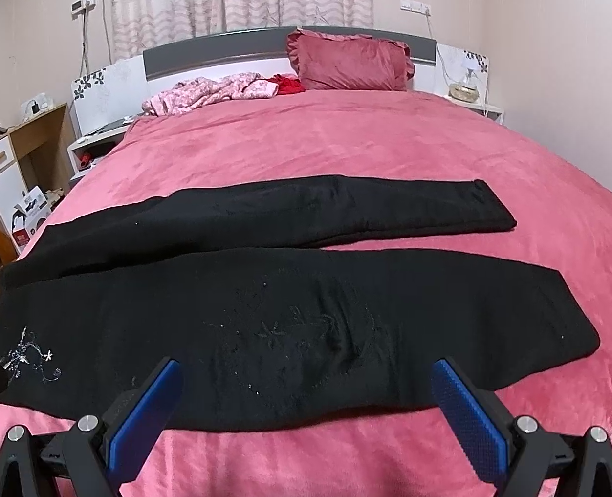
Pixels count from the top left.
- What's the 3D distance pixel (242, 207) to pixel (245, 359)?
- About 18.7 centimetres apart.
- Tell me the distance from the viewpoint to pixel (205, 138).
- About 76.4 centimetres from the camera.
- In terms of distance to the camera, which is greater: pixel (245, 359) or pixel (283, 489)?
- It would be pixel (245, 359).
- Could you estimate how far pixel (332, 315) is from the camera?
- Close to 26.5 centimetres.
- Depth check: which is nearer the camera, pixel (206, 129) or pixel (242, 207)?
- Pixel (242, 207) is nearer the lens.
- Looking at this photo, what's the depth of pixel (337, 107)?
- Estimated at 103.4 centimetres.
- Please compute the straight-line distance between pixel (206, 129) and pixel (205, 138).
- About 11.1 centimetres apart.
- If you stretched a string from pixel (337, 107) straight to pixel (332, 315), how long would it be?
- Roughly 97.3 centimetres.
